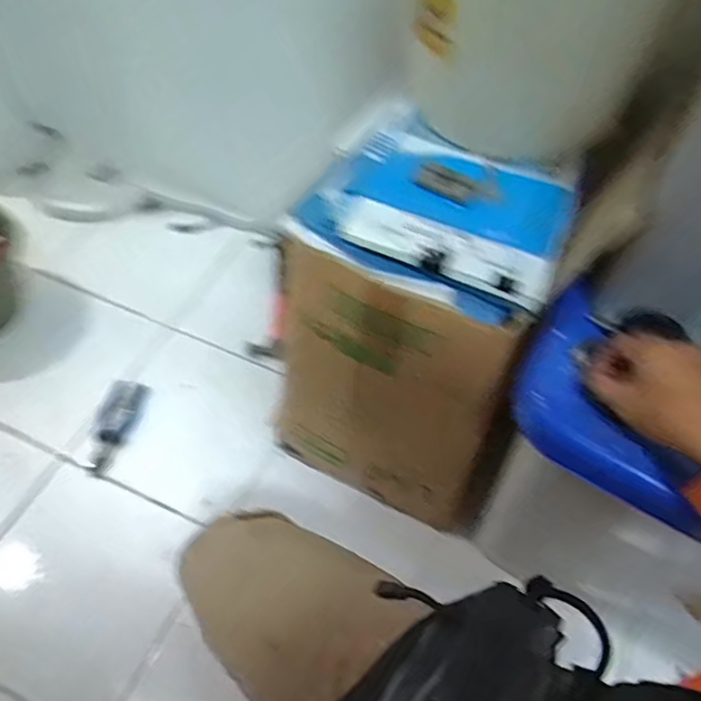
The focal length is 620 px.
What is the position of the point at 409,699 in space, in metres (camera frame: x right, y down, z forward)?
(0.029, 0.173, 0.309)

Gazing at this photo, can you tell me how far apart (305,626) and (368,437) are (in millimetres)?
290

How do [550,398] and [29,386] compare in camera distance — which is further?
[29,386]

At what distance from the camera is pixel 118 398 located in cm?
104.7

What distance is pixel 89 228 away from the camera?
135.4 centimetres

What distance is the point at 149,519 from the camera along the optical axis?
3.130ft

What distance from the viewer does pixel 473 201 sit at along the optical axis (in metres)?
0.65

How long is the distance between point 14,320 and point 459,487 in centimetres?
86.8

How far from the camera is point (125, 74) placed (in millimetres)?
1329

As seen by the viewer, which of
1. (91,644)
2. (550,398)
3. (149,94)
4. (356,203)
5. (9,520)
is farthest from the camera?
(149,94)

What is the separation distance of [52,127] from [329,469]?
3.381ft

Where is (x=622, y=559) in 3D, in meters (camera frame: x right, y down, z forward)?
(0.372, 0.286, 0.853)

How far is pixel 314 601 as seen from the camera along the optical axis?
0.62m

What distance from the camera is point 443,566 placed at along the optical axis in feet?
3.00

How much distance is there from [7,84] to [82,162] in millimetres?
204

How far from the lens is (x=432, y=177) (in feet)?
2.15

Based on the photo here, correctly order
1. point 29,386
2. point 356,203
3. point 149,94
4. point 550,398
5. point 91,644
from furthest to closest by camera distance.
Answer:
point 149,94 → point 29,386 → point 91,644 → point 356,203 → point 550,398

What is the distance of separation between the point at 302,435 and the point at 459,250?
0.42 metres

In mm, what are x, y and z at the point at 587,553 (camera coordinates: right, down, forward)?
(332, 285, 873)

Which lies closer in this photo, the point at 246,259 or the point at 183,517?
the point at 183,517

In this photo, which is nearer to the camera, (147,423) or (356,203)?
(356,203)

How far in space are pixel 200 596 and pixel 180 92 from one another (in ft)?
3.22

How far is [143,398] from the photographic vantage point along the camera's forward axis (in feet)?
3.51
